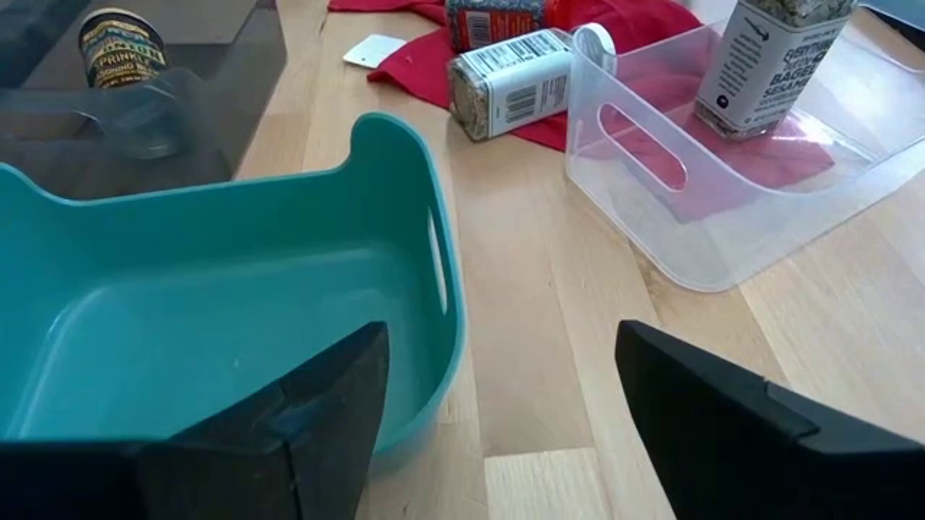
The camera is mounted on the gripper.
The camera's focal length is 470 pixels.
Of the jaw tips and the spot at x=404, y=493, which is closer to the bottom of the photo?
the spot at x=404, y=493
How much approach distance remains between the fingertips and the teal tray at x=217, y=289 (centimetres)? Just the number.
13
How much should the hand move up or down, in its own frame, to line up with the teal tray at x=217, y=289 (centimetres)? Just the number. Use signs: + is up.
-4
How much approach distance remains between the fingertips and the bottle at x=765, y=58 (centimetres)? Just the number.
18
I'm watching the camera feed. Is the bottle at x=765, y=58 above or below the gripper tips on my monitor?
above
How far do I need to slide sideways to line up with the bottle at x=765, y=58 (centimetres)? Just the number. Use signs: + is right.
+16
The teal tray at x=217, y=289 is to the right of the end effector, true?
nope
